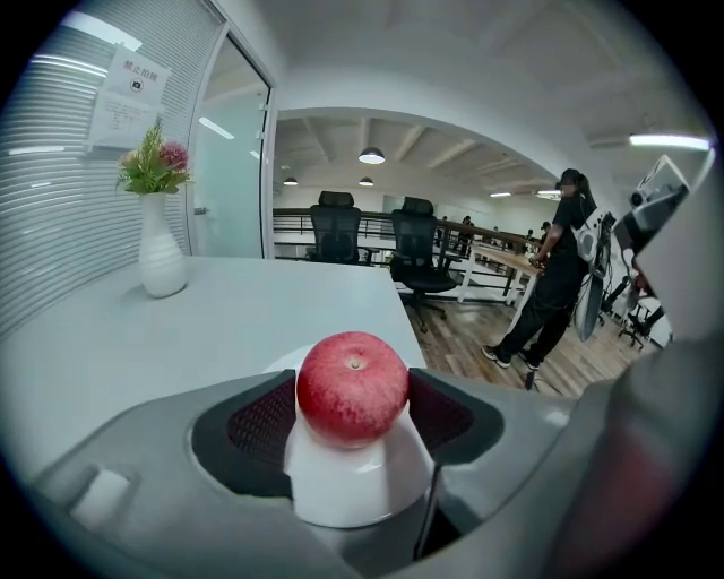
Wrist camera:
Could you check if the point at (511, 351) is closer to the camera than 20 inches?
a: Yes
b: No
b: No
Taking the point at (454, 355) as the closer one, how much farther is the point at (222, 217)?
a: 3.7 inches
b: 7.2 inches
b: 7.2 inches
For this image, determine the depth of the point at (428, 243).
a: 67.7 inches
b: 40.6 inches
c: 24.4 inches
a: 67.7 inches
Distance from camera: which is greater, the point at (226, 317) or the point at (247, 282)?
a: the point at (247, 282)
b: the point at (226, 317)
a: the point at (247, 282)
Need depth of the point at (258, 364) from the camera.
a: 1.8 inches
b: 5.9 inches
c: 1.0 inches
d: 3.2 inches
b: 5.9 inches
